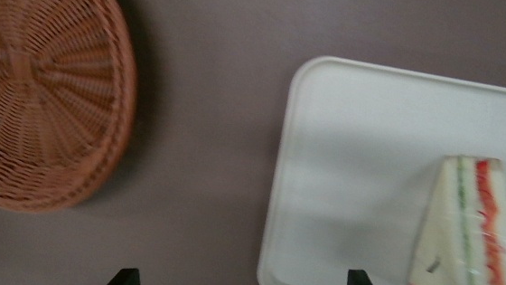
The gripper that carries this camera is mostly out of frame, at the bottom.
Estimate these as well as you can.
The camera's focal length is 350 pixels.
Input: How far are the tips of the gripper jaws from the reddish-brown woven basket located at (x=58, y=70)? No need to be exact. Reply in plain English.
Output: The straight-line distance between the gripper tips and the reddish-brown woven basket is 32 cm.
Input: Is the triangular white-bread sandwich positioned to the left or right of the gripper in this frame? Reply in plain English.
Output: Relative to the gripper, the triangular white-bread sandwich is on the right.
